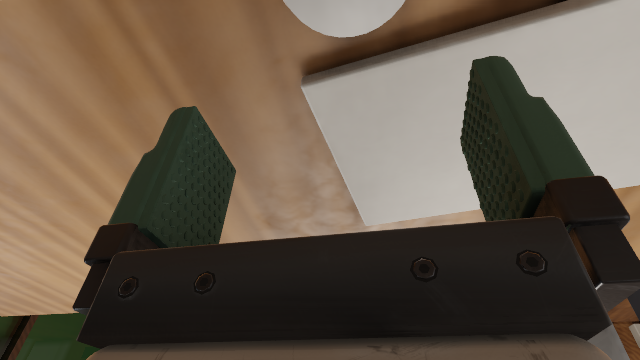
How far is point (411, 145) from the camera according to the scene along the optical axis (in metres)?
0.308

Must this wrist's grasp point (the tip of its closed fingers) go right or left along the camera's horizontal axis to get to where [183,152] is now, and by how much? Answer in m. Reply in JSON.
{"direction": "left", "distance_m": 0.051}

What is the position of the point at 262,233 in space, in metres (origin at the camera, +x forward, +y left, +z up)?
(0.471, 0.080, -0.074)

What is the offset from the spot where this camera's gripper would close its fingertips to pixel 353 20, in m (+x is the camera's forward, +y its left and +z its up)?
(0.069, -0.014, 0.072)

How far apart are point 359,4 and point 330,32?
0.087 feet

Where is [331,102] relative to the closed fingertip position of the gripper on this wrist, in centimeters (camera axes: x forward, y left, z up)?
(14.3, -0.4, 4.1)

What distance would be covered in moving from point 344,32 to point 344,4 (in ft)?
0.068

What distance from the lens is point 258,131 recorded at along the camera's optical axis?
319 mm

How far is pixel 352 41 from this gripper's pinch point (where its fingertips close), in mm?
143

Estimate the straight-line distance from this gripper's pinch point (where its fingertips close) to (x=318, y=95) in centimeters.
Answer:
14.6

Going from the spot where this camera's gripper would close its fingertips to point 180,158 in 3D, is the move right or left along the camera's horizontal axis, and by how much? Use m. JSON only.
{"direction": "left", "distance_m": 0.050}

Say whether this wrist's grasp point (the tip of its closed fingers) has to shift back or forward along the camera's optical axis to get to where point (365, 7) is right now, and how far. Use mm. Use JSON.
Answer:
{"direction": "forward", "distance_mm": 61}

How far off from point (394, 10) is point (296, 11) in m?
0.057

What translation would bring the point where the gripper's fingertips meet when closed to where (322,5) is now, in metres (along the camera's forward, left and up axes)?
(0.060, 0.004, 0.077)

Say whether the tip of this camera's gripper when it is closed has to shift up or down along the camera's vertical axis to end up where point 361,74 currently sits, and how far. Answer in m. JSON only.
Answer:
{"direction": "up", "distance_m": 0.057}

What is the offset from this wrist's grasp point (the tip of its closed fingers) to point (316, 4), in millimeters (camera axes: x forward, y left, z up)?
(61, 7, 77)

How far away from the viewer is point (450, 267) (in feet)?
0.198

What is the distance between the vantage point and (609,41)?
226 millimetres

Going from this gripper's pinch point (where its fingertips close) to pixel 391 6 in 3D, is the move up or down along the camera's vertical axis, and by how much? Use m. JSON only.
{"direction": "up", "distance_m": 0.078}

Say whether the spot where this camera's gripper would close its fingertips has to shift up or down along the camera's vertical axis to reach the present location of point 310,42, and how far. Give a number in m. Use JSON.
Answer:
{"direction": "up", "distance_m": 0.079}
